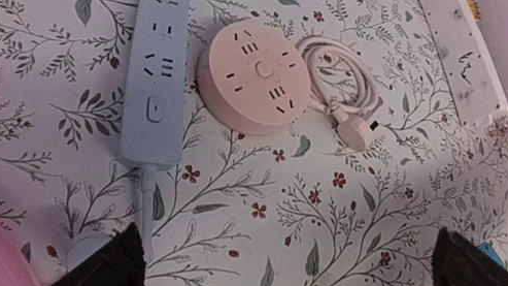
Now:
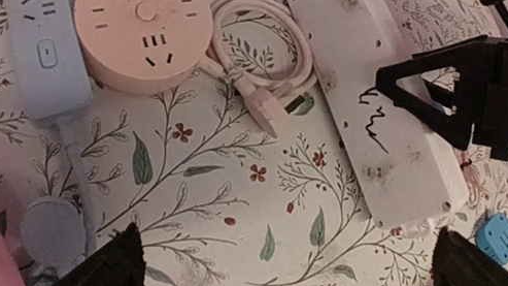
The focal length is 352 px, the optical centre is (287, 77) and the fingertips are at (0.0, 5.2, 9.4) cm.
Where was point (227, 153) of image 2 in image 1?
[231, 192]
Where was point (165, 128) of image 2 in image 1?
[175, 170]
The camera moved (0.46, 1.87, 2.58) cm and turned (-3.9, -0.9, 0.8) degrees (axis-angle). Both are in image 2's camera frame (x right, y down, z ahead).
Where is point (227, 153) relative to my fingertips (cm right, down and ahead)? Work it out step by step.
In image 1: (231, 192)
Lens distortion: too large to triangulate
Estimated depth ≈ 24.5 cm
Right of the camera ≈ -4.3 cm
Down from the camera ≈ 5.4 cm
From the fingertips = (right, down, depth) - fingertips = (-4.3, 5.4, 24.5) - (0.0, 5.2, 9.4) = (-4.3, 0.2, 15.1) cm
If I closed now, would that point be between the fingertips? no
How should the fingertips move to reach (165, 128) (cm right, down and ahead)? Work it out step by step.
In image 1: (175, 170)
Lens distortion: small
Corrected for the turn = (175, 170) rotated by (3.9, 0.9, -0.8) degrees = (184, 146)
Disparity in x = 184 - 165 = 19 px
Pixels from centre = 184 - 287 = -103 px
Depth = (focal length * move right - pixels from centre * move ahead) / disparity = (352 * 0.46 - (-103) * 2.58) / 19 = (161.92 - (-265.74)) / 19 = 427.66 / 19 = 22.5 cm
Right of the camera ≈ -8.2 cm
Down from the camera ≈ 3.4 cm
From the fingertips = (right, down, depth) - fingertips = (-8.2, 3.4, 22.5) - (0.0, 5.2, 9.4) = (-8.2, -1.8, 13.1) cm
If I closed now, would that point be between the fingertips? no
